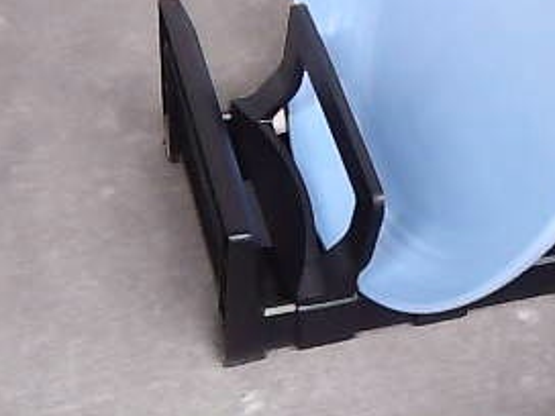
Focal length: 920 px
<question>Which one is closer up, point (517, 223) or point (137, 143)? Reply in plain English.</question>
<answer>Of point (517, 223) and point (137, 143), nearest the camera position is point (517, 223).</answer>
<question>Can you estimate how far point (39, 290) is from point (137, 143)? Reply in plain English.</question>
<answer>The direct distance between point (137, 143) and point (39, 290) works out to 8.8 cm.</answer>
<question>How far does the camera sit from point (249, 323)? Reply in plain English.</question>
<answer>The scene depth at point (249, 323) is 34.9 cm.</answer>
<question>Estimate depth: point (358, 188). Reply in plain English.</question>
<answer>The distance from the camera to point (358, 188) comes out to 33.8 cm.</answer>
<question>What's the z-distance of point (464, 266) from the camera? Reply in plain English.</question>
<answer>In this image, the depth of point (464, 266) is roughly 32.3 cm.</answer>
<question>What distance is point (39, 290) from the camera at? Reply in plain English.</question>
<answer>The image puts point (39, 290) at a depth of 38.3 cm.</answer>
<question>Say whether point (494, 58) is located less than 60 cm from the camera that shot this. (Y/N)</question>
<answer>Y.</answer>
